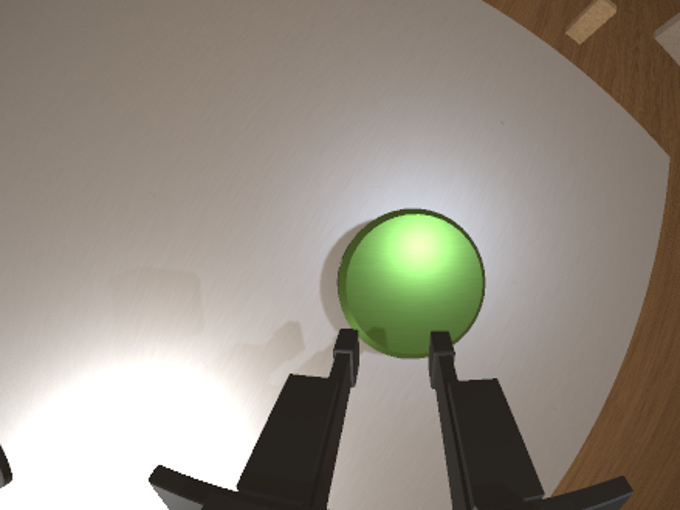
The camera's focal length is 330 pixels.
> Between the surface at (209, 349) and the can at (411, 281), how far is it? Tell me briefly.
Straight line: 137mm.
> Which is further off, the can at (411, 281) or the surface at (59, 256)? Tell me briefly.
It's the surface at (59, 256).
> How far off is the surface at (199, 369) from whoever took this picture? Tell me briefly.
Looks like 201mm.
> Let me check the distance from the surface at (199, 369) to the surface at (528, 420). Tell me briefly.
Looks like 244mm.
> Estimate depth: the surface at (522, 394). Tell me briefly.
The depth is 207mm.
> how far between the surface at (59, 256) and the surface at (519, 344)
Tell me briefly.
They're about 360mm apart.
